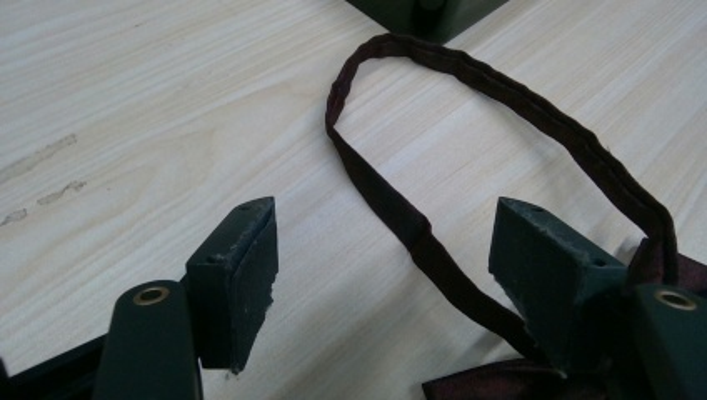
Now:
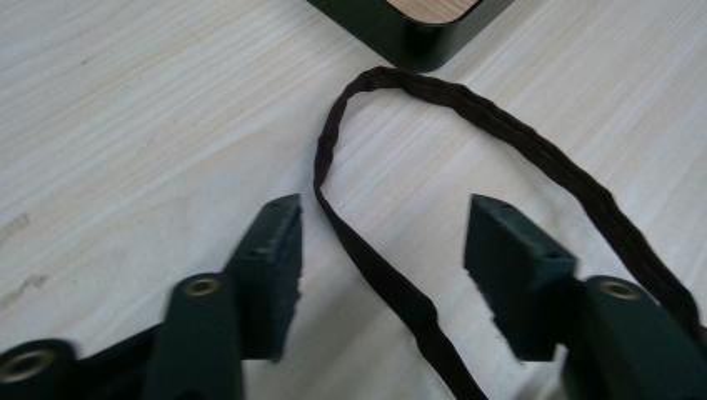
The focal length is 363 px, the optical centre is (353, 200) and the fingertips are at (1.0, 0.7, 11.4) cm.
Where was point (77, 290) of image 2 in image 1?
[111, 195]
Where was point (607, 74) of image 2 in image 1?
[598, 56]
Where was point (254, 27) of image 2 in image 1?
[283, 6]
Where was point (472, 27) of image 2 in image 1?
[473, 15]
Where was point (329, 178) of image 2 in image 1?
[341, 121]
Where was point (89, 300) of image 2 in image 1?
[119, 203]
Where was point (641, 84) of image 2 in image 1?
[629, 65]
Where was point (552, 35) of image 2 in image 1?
[547, 25]
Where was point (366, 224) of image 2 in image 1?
[371, 159]
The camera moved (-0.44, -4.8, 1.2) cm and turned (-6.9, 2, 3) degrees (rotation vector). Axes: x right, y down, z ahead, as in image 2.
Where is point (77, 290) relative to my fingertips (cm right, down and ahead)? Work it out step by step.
In image 1: (111, 195)
Lens distortion: small
With the camera's turn undone = (111, 195) rotated by (6.9, -2, -3) degrees = (89, 164)
Disparity in y = 164 - 290 = -126 px
Pixels from centre = 164 - 200 = -36 px
Depth = (focal length * move down - pixels from centre * move ahead) / disparity = (363 * (-4.8) - (-36) * 1.2) / (-126) = (-1742.4 - (-43.2)) / (-126) = -1699.2 / (-126) = 13.5 cm
Right of the camera = (x - centre x) * depth / focal length = (77 - 353) * 13.5 / 363 = -10.3 cm
Down from the camera = (y - centre y) * depth / focal length = (290 - 200) * 13.5 / 363 = 3.3 cm
Offset = (right, down, depth) - fingertips = (-10.3, 3.3, 13.5) - (1.0, 0.7, 11.4) = (-11.3, 2.6, 2.1) cm
Between the fingers? no
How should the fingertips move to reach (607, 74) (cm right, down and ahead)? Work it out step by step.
In image 1: (598, 56)
Lens distortion: small
With the camera's turn undone = (598, 56) rotated by (6.9, -2, -3) degrees = (585, -6)
Disparity in y = -6 - 74 = -80 px
Pixels from centre = -6 - 200 = -206 px
Depth = (focal length * move down - pixels from centre * move ahead) / disparity = (363 * (-4.8) - (-206) * 1.2) / (-80) = (-1742.4 - (-247.2)) / (-80) = -1495.2 / (-80) = 18.7 cm
Right of the camera ≈ 13.3 cm
Down from the camera ≈ -6.5 cm
Offset = (right, down, depth) - fingertips = (13.3, -6.5, 18.7) - (1.0, 0.7, 11.4) = (12.3, -7.2, 7.3) cm
Between the fingers? no
